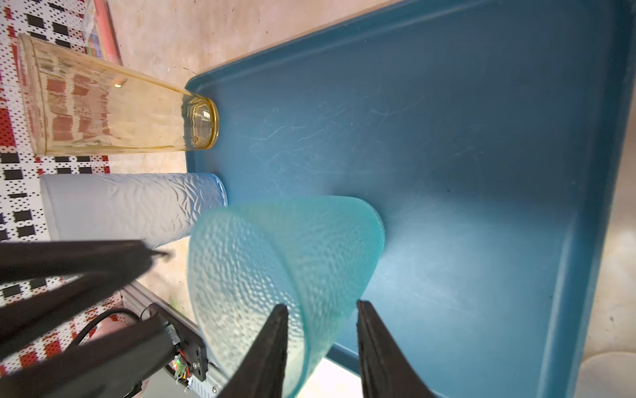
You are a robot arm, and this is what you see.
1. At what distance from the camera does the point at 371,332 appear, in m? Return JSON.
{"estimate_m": 0.076}
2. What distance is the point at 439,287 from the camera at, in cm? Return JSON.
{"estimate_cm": 16.2}
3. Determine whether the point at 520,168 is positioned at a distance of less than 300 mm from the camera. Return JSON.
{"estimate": true}
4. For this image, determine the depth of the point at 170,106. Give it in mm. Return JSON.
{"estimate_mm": 225}
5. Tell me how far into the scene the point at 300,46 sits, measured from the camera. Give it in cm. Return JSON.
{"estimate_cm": 19.8}
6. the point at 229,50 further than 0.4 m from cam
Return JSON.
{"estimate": false}
